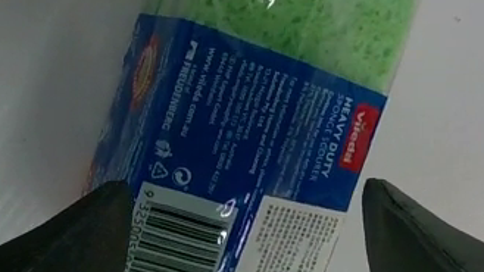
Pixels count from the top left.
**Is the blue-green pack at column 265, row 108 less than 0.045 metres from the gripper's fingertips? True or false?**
true

